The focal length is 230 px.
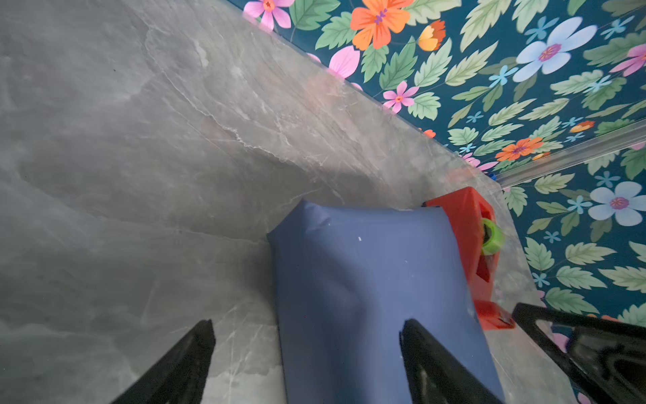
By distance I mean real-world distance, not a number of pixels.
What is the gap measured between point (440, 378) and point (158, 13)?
0.936ft

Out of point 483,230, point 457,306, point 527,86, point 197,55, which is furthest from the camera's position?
point 527,86

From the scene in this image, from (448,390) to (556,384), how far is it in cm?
60.3

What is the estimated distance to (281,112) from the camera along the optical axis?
23.2cm

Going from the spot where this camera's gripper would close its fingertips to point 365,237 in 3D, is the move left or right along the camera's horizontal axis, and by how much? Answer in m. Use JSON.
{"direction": "right", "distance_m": 0.033}

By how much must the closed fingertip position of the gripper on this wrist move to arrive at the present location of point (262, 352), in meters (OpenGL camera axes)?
(-0.031, -0.042, -0.058)

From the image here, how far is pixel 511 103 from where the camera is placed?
1.371 feet

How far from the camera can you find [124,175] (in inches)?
5.49

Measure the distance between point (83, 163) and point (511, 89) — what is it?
0.575 m

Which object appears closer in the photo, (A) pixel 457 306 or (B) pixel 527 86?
(A) pixel 457 306

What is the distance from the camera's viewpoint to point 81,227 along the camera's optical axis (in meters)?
0.121

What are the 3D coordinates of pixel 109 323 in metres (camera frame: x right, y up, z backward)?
(-0.103, -0.057, -0.116)

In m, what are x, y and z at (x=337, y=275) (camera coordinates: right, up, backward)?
(0.015, -0.035, -0.118)

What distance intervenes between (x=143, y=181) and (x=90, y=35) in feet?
0.343

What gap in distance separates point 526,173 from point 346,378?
765mm

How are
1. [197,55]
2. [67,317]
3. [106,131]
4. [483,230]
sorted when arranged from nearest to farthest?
[67,317] < [106,131] < [197,55] < [483,230]

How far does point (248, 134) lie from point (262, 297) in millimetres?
129

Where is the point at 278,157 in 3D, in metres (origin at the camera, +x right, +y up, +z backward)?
(-0.030, 0.041, -0.211)

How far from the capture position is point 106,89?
0.149m

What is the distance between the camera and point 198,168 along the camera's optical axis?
16.7cm

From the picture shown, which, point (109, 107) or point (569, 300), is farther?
point (569, 300)

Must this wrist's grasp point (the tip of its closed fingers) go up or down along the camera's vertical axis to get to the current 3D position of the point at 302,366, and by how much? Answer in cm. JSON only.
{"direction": "down", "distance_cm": 4.1}

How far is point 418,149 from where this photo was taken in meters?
0.388

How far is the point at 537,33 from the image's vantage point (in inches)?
12.31

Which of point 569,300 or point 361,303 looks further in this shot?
point 569,300

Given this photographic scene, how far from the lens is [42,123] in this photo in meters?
0.126

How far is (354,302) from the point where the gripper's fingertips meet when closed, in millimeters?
32
